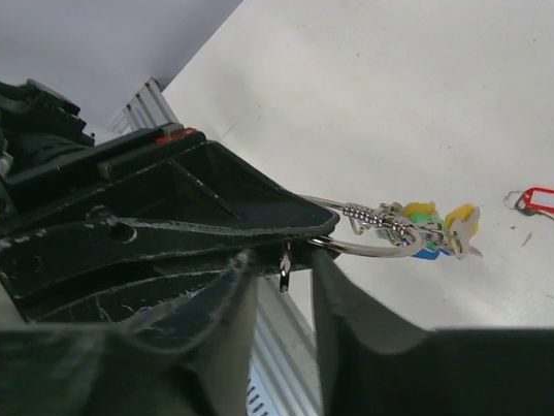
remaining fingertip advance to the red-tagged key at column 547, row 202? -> The red-tagged key at column 547, row 202: 16.4cm.
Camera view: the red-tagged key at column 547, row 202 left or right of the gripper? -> Right!
